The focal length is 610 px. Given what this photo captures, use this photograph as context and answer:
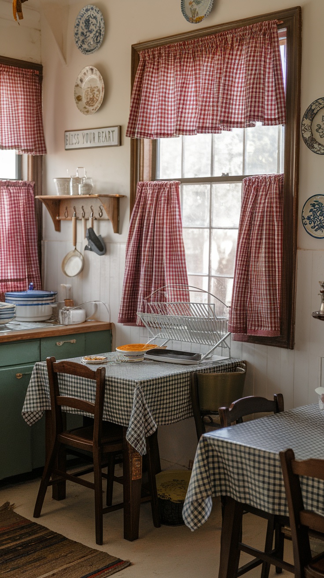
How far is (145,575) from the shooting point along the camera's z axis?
2701mm

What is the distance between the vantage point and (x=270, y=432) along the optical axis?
7.39ft

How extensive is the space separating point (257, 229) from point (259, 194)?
200 millimetres

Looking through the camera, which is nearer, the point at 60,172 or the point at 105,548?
the point at 105,548

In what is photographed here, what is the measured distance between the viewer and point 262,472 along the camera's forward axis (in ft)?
6.62

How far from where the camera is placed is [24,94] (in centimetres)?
437

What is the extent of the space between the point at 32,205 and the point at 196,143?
54.8 inches

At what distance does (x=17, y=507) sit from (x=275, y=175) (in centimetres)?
231

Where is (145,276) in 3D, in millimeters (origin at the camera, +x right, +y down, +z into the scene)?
(-101, -82, 3836)

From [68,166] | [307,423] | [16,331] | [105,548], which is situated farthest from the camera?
[68,166]

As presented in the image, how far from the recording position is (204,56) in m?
3.53

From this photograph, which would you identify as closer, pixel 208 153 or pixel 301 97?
pixel 301 97

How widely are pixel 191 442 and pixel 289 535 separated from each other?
4.63 feet

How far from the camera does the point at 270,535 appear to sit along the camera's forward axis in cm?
257

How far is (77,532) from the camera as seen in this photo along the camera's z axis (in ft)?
10.2

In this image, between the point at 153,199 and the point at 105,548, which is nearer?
the point at 105,548

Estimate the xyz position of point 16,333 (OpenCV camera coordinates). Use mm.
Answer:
(-862, 266, 3623)

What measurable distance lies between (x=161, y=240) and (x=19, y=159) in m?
1.45

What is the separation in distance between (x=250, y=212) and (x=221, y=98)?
2.18 feet

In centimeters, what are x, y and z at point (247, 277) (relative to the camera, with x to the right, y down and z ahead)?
(47, -6, 337)

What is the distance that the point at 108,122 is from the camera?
4.12 metres

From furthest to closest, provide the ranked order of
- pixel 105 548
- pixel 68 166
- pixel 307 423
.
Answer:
pixel 68 166 → pixel 105 548 → pixel 307 423

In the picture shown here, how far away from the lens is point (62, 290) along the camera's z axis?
176 inches
